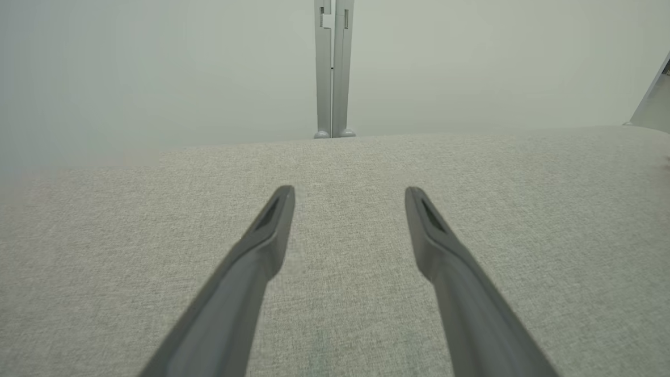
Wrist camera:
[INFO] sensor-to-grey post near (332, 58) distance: 58.9 cm
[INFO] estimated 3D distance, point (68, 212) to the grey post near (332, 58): 51.7 cm
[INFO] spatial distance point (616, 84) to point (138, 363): 115.5 cm
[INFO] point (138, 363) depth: 14.4 cm
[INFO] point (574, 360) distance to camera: 14.7 cm
